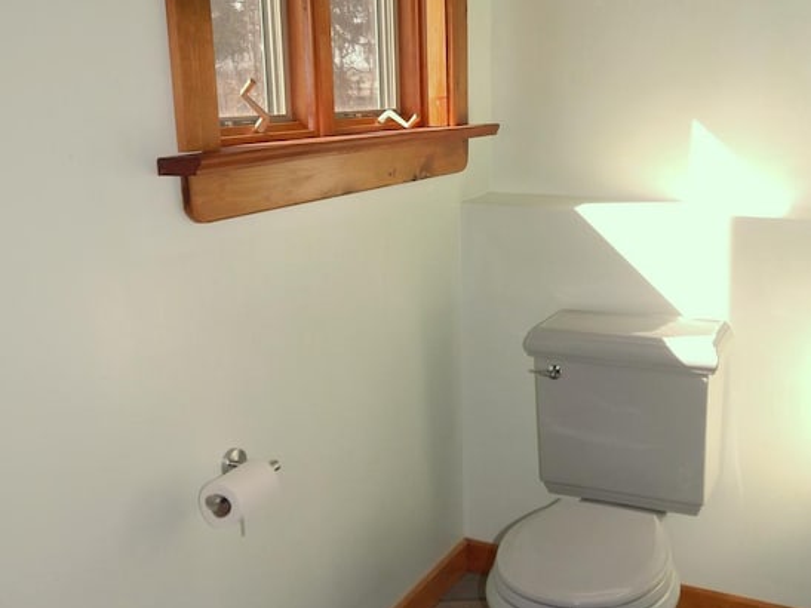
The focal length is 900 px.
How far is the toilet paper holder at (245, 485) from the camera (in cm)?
163.2
